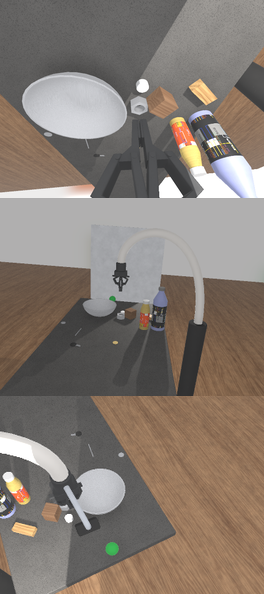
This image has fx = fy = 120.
* **3D dist the cube at 161,102 to the bottle at 187,146:** 139 millimeters.
* **3D dist the block at 202,92 to the coin at 48,134:** 428 millimeters.
* **3D dist the bowl at 75,105 to the cap at 142,86:** 162 millimeters.
